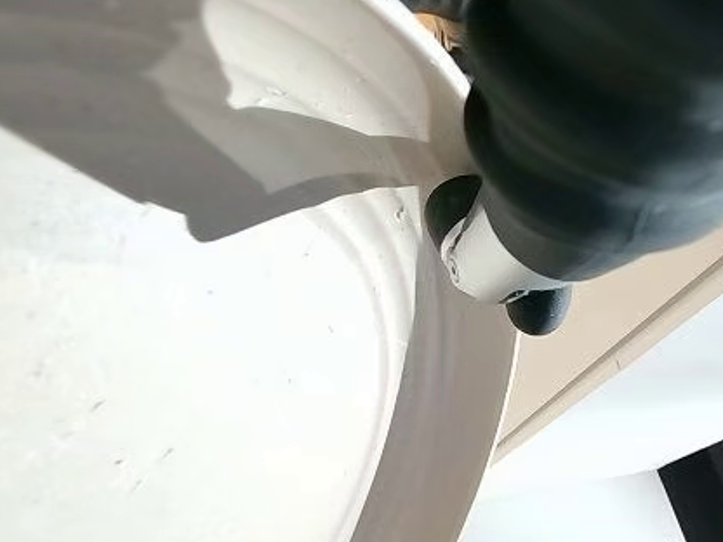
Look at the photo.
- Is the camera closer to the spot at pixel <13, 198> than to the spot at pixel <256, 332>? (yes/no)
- Yes.
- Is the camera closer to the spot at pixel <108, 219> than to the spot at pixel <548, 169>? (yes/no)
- No.
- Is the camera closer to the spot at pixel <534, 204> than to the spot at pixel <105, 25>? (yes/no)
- Yes.
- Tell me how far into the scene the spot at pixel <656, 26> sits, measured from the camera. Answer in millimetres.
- 48 mm.
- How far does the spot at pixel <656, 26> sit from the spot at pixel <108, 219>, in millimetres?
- 114 mm.
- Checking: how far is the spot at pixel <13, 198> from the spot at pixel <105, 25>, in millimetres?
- 42 mm.
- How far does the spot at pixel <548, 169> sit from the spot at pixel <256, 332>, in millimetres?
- 107 mm.
